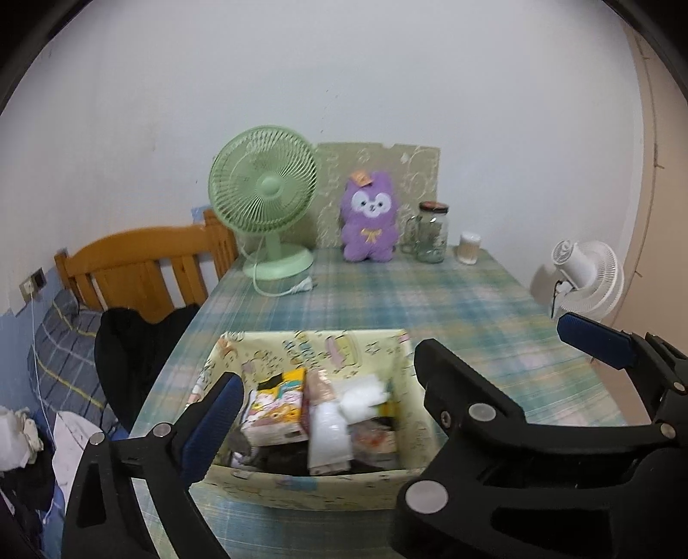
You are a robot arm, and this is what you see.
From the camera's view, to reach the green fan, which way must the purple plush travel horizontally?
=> Left
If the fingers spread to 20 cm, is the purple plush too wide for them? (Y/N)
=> N
